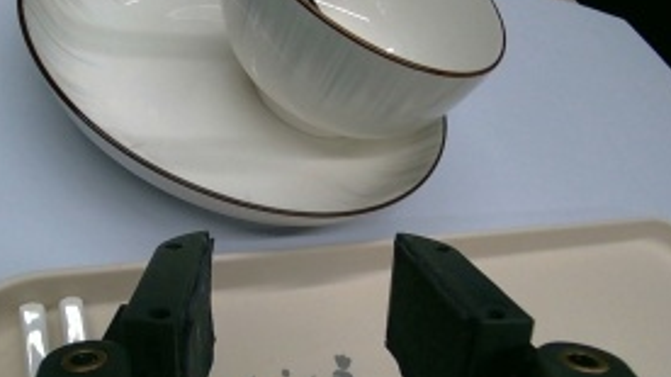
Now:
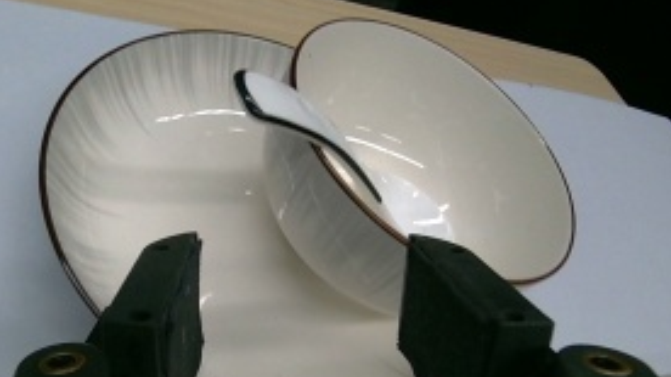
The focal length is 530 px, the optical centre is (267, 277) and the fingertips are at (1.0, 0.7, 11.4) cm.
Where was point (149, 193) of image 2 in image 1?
[122, 48]
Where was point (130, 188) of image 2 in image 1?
[104, 42]
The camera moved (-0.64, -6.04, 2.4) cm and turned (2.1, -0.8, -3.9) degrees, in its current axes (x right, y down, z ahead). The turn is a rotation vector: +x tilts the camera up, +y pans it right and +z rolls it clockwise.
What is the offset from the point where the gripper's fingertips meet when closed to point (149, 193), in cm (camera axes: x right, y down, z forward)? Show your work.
Match in image 1: (122, 48)
Lens distortion: small
With the camera's turn undone = (122, 48) rotated by (-2.1, 0.8, 3.9) degrees = (147, 63)
Disparity in y = 63 - 193 = -130 px
Pixels from centre = 63 - 277 = -214 px
Depth = (focal length * move down - pixels from centre * move ahead) / disparity = (530 * (-6.04) - (-214) * 2.4) / (-130) = (-3201.2 - (-513.6)) / (-130) = -2687.6 / (-130) = 20.7 cm
Right of the camera = (x - centre x) * depth / focal length = (149 - 267) * 20.7 / 530 = -4.6 cm
Down from the camera = (y - centre y) * depth / focal length = (193 - 277) * 20.7 / 530 = -3.3 cm
Offset = (right, down, depth) - fingertips = (-4.6, -3.3, 20.7) - (1.0, 0.7, 11.4) = (-5.6, -4.0, 9.3) cm
Between the fingers? no
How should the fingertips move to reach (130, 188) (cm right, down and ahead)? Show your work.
Match in image 1: (104, 42)
Lens distortion: small
With the camera's turn undone = (104, 42) rotated by (-2.1, 0.8, 3.9) degrees = (130, 56)
Disparity in y = 56 - 188 = -132 px
Pixels from centre = 56 - 277 = -221 px
Depth = (focal length * move down - pixels from centre * move ahead) / disparity = (530 * (-6.04) - (-221) * 2.4) / (-132) = (-3201.2 - (-530.4)) / (-132) = -2670.8 / (-132) = 20.2 cm
Right of the camera = (x - centre x) * depth / focal length = (130 - 267) * 20.2 / 530 = -5.2 cm
Down from the camera = (y - centre y) * depth / focal length = (188 - 277) * 20.2 / 530 = -3.4 cm
Offset = (right, down, depth) - fingertips = (-5.2, -3.4, 20.2) - (1.0, 0.7, 11.4) = (-6.2, -4.1, 8.8) cm
Between the fingers? no
